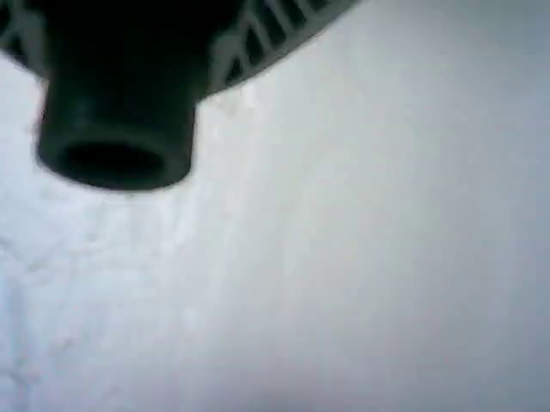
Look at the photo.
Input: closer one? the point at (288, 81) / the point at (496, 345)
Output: The point at (288, 81).
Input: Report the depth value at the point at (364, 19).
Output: Roughly 19.2 cm.
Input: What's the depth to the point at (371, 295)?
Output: Roughly 23.0 cm.
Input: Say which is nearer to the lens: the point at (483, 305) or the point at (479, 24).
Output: The point at (479, 24).
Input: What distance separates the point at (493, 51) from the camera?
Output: Roughly 19.6 cm.
